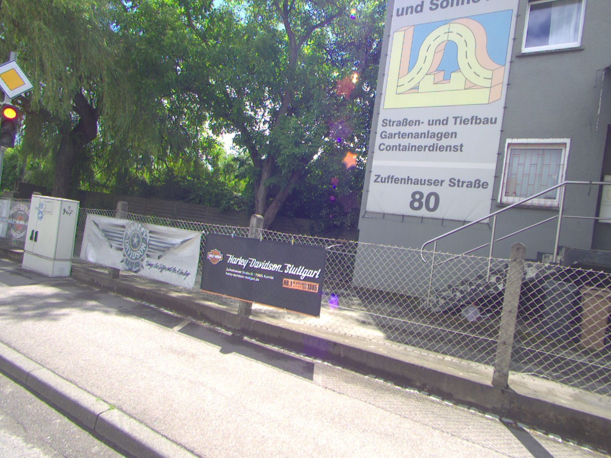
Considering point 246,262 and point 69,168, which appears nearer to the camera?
point 246,262

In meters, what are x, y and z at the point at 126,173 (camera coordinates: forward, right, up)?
(20.89, -9.53, 2.87)

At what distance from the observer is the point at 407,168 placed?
928cm

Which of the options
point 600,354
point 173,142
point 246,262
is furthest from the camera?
point 173,142

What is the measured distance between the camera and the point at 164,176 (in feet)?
71.6

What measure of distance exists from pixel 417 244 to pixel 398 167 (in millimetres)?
1941

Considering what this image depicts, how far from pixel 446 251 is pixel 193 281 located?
19.1ft

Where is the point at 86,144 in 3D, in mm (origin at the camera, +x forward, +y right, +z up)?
(19389, -10793, 4024)

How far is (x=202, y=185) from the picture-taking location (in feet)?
63.9

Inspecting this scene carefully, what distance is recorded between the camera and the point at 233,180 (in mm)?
19742

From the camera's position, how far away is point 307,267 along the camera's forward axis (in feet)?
14.6

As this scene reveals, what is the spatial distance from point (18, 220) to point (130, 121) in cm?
728

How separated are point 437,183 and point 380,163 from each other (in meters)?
1.59

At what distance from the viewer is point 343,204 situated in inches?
702

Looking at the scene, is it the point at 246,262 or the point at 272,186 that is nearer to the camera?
the point at 246,262

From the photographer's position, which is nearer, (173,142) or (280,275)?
(280,275)

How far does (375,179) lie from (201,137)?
629 inches

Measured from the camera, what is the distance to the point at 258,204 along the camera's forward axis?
54.6 ft

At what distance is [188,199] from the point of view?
20.7 metres

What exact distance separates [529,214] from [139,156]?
16234 mm

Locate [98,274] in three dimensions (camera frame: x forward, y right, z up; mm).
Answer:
(7002, -3712, -788)

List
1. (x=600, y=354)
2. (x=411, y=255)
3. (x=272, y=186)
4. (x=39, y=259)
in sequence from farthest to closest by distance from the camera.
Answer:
(x=272, y=186) > (x=411, y=255) > (x=39, y=259) > (x=600, y=354)

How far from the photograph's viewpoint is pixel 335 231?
16.9m
